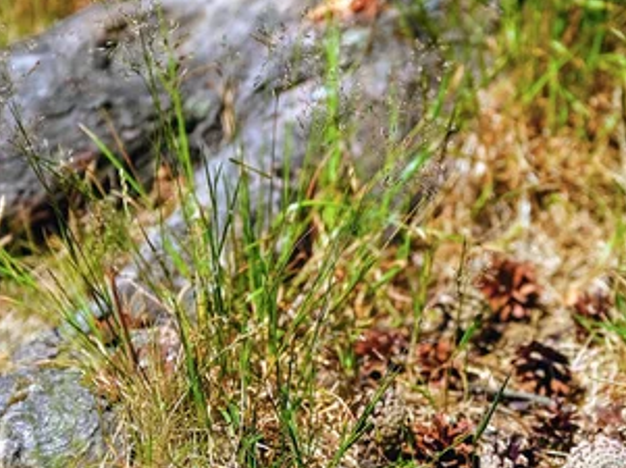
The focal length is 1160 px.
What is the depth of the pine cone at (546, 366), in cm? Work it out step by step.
Endpoints: (515, 351), (581, 391)
Physical span ≈ 20.5 cm
Apparent span = √((581 - 515)² + (391 - 351)²) = 77 px
Depth = focal length × physical span / apparent span = 1160 × 20.5 / 77 = 308.8 cm
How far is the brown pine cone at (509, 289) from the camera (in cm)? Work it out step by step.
Endpoints: (505, 257), (505, 323)
Physical span ≈ 18.8 cm
Apparent span = 323 - 257 = 66 px
Depth = focal length × physical span / apparent span = 1160 × 18.8 / 66 = 330.4 cm
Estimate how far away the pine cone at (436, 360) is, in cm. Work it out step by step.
Endpoints: (439, 338), (439, 386)
Physical span ≈ 12.8 cm
Apparent span = 386 - 338 = 48 px
Depth = focal length × physical span / apparent span = 1160 × 12.8 / 48 = 309.3 cm
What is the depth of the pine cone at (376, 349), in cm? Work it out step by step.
Endpoints: (352, 349), (405, 349)
Physical span ≈ 14.2 cm
Apparent span = 405 - 352 = 53 px
Depth = focal length × physical span / apparent span = 1160 × 14.2 / 53 = 310.8 cm
